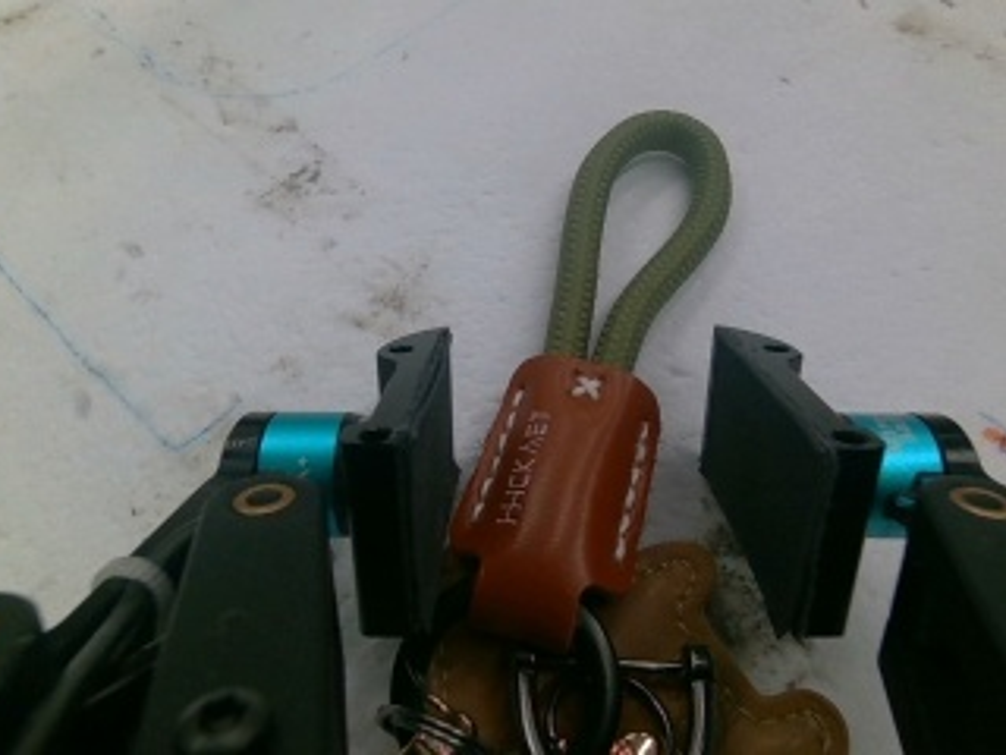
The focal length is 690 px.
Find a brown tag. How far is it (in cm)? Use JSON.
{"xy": [548, 520], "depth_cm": 8.8}
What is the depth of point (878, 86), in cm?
15.2
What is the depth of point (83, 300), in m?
0.13
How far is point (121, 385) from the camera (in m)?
0.12
